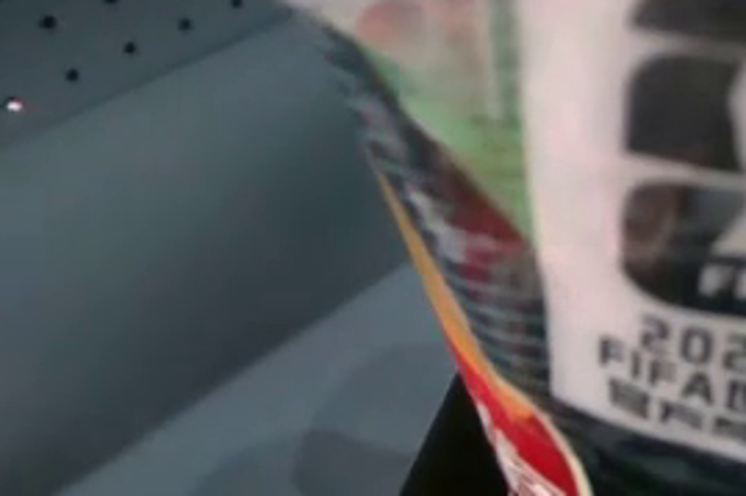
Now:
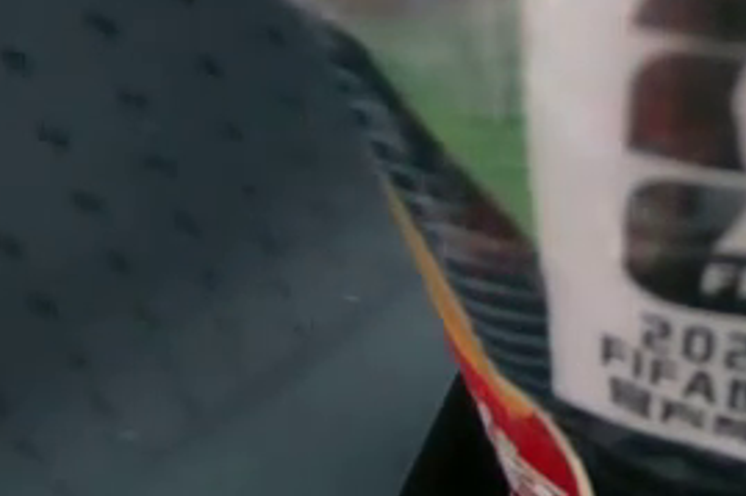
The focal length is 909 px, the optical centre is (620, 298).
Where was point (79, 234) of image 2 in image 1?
out of view
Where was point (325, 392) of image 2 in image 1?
[259, 63]
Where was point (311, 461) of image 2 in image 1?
[240, 112]
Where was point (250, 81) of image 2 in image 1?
out of view
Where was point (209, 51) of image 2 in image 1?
out of view
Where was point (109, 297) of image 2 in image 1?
out of view
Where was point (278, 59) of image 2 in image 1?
out of view
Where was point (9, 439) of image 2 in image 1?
out of view
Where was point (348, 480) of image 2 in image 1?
[272, 129]
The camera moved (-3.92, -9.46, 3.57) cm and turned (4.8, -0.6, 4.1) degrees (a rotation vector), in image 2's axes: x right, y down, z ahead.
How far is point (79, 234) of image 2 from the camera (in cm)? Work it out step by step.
Same point in image 1: out of view, so can't triangulate
Estimated depth ≈ 26.6 cm
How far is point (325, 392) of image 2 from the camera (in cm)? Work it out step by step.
Same point in image 1: (259, 63)
Lens distortion: small
Corrected for the turn = (259, 63) rotated by (-4.8, 0.6, -4.1) degrees = (263, 169)
Parallax in y = 169 - 392 = -223 px
Pixels from centre = 169 - 298 = -129 px
Depth = (focal length × move down - pixels from centre × move ahead) / parallax = (909 × (-9.46) - (-129) × 3.57) / (-223) = (-8599.14 - (-460.53)) / (-223) = -8138.61 / (-223) = 36.5 cm
